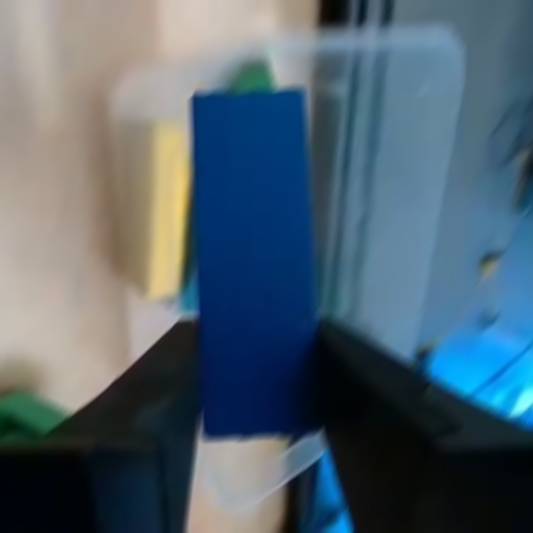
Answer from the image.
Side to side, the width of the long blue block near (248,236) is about 2.3 cm.
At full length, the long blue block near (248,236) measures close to 6.7 cm.
